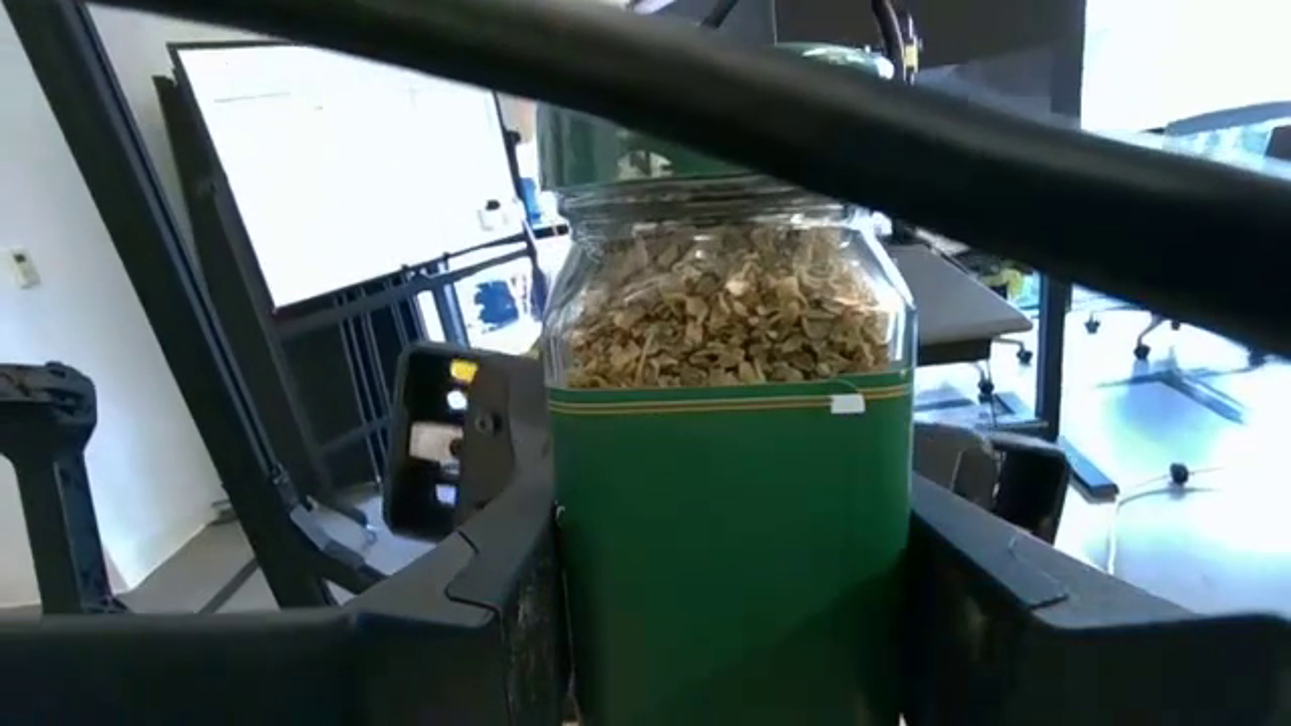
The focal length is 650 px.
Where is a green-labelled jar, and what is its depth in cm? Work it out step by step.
Position in the image: (729, 331)
Opposite edges: (551, 417), (910, 417)
Size in pixels = 910 - 551 = 359 px
Actual size ≈ 4.2 cm
Distance = focal length × actual size / size in pixels = 650 × 4.2 / 359 = 7.6 cm
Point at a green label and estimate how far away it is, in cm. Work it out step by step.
Position in the image: (733, 487)
Opposite edges: (566, 564), (902, 547)
Size in pixels = √((902 - 566)² + (564 - 547)²) = 336 px
Actual size ≈ 4.0 cm
Distance = focal length × actual size / size in pixels = 650 × 4.0 / 336 = 7.7 cm
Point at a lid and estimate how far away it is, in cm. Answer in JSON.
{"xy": [594, 152], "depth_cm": 7.2}
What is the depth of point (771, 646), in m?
0.075
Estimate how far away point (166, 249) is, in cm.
46.8
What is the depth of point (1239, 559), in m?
1.689
